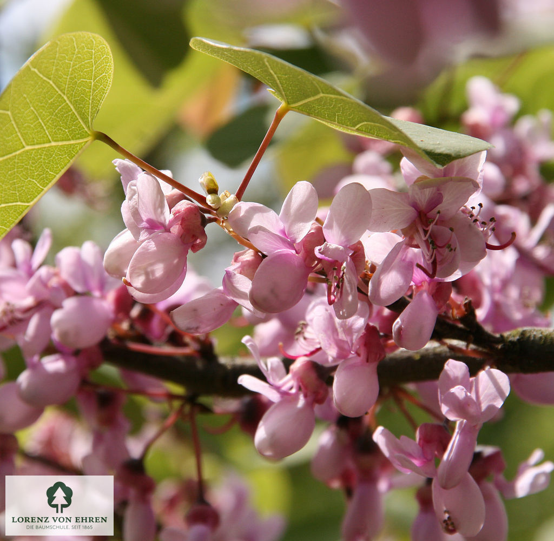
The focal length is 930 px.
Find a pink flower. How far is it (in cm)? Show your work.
Position in the image: (427, 226)
Edge pixels: (385, 305), (475, 154)
Size in pixels = sqrt((475 - 385)**2 + (305 - 154)**2) = 176 px
Actual size ~ 2.5 cm
Distance = focal length * actual size / size in pixels = 930 * 2.5 / 176 = 13.2 cm
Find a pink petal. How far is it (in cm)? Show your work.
Position in the image: (284, 427)
Edge pixels: (262, 454), (306, 402)
Size in pixels = sqrt((306 - 262)**2 + (454 - 402)**2) = 68 px
Actual size ~ 1.0 cm
Distance = focal length * actual size / size in pixels = 930 * 1.0 / 68 = 13.7 cm
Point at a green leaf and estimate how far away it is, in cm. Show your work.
Position in the image: (339, 104)
Edge pixels: (190, 42), (485, 148)
Size in pixels = sqrt((485 - 190)**2 + (148 - 42)**2) = 313 px
Actual size ~ 4.3 cm
Distance = focal length * actual size / size in pixels = 930 * 4.3 / 313 = 12.8 cm
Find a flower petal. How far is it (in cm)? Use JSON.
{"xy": [204, 312], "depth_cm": 13.5}
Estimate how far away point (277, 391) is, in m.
0.144
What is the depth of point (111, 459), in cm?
17.6
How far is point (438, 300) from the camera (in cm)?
13.3
